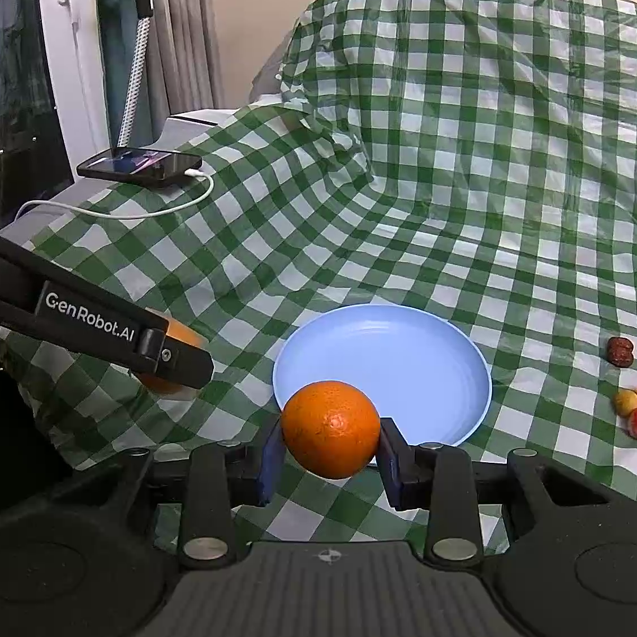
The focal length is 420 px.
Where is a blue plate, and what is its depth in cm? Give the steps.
Position in the image: (424, 375)
Endpoints: (287, 341), (490, 398)
Span in pixels = √((490 - 287)² + (398 - 341)²) = 211 px
Physical span ≈ 19.7 cm
Distance = focal length · physical span / span in pixels = 420 · 19.7 / 211 = 39.2 cm
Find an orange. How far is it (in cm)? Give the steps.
Position in the image: (330, 424)
Endpoints: (302, 387), (360, 469)
Span in pixels = √((360 - 302)² + (469 - 387)²) = 100 px
Physical span ≈ 3.2 cm
Distance = focal length · physical span / span in pixels = 420 · 3.2 / 100 = 13.4 cm
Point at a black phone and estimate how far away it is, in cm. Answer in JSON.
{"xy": [151, 168], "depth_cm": 41.7}
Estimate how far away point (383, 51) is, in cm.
60.0
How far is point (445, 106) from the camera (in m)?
0.60
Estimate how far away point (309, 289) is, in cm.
49.5
